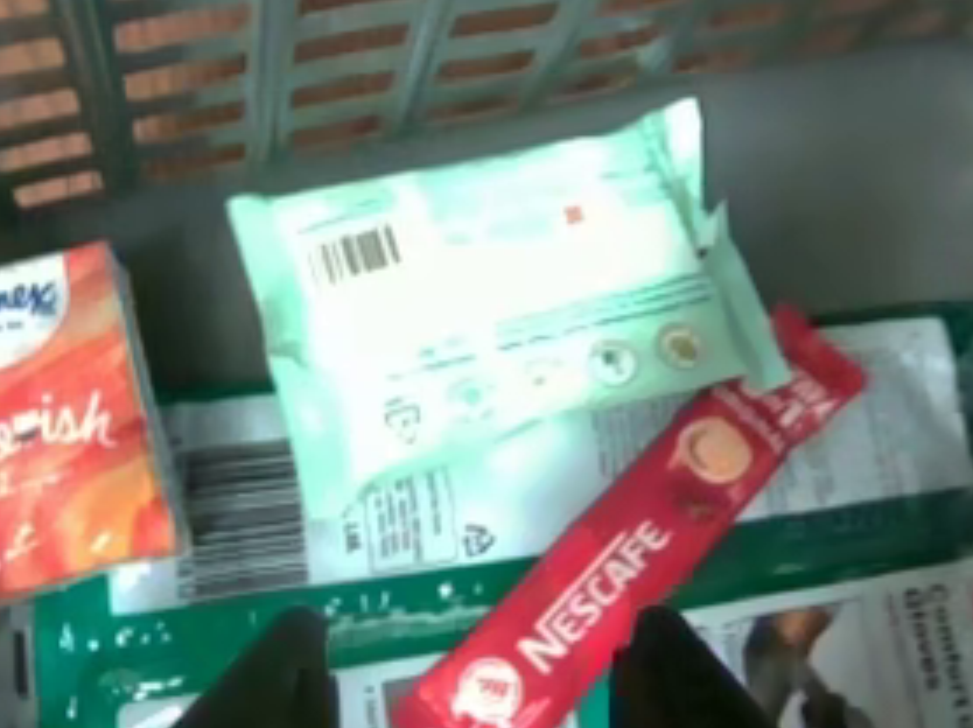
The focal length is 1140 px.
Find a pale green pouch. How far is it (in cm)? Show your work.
Position in the image: (505, 292)
Edges: (270, 360), (731, 239)
Span in the image = sqrt((731 - 270)^2 + (360 - 239)^2) = 477 px
Real span: about 12.9 cm
Distance = focal length * real span / span in the image = 1140 * 12.9 / 477 = 30.8 cm
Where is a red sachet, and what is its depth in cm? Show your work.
Position in the image: (481, 712)
Edges: (586, 513), (667, 591)
Span in the image = sqrt((667 - 586)^2 + (591 - 513)^2) = 112 px
Real span: about 2.8 cm
Distance = focal length * real span / span in the image = 1140 * 2.8 / 112 = 28.5 cm
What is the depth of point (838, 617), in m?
0.310
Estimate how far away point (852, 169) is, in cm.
35.1
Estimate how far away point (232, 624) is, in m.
0.276
